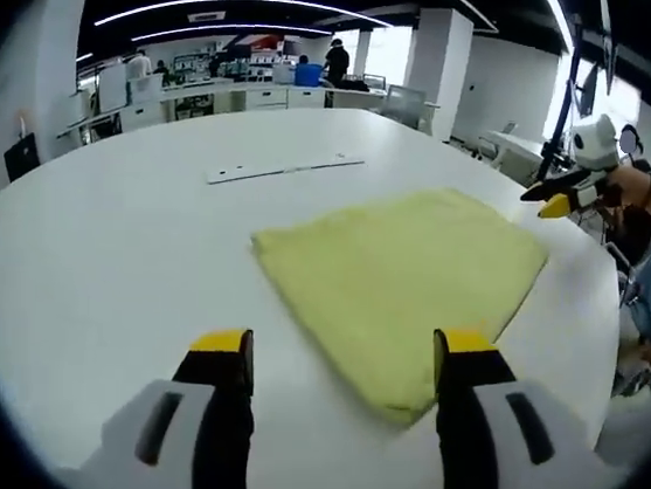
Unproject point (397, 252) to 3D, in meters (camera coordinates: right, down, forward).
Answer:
(0.075, 0.008, 0.250)

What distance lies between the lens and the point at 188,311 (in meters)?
0.173

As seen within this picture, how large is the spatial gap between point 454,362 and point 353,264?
0.512ft

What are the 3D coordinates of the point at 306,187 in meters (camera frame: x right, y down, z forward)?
(-0.028, -0.082, 0.352)

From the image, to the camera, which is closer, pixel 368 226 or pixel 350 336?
pixel 350 336

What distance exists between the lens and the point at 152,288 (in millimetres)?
183

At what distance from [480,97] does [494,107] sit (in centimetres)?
37.5

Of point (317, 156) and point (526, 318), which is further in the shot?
point (317, 156)

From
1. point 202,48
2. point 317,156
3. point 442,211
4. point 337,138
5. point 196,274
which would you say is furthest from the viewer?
point 202,48

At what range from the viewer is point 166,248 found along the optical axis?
0.734 feet

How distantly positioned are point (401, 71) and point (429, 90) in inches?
56.22

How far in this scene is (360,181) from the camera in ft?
1.256

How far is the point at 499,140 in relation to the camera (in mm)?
1638

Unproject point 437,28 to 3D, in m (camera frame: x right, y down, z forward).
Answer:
(1.891, -3.717, 2.700)

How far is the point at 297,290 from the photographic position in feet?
0.662

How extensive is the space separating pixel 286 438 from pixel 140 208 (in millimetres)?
326

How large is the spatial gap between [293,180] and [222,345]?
30.9 cm

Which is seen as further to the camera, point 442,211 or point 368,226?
point 442,211

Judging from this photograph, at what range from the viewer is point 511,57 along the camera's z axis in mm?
2633

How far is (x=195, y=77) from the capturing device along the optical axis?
164.38 inches

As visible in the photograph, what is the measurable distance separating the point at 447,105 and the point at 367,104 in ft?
6.308

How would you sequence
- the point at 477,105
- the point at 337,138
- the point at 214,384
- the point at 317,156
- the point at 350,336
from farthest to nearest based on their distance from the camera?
1. the point at 477,105
2. the point at 337,138
3. the point at 317,156
4. the point at 350,336
5. the point at 214,384

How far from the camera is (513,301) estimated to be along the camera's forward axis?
20.6 centimetres
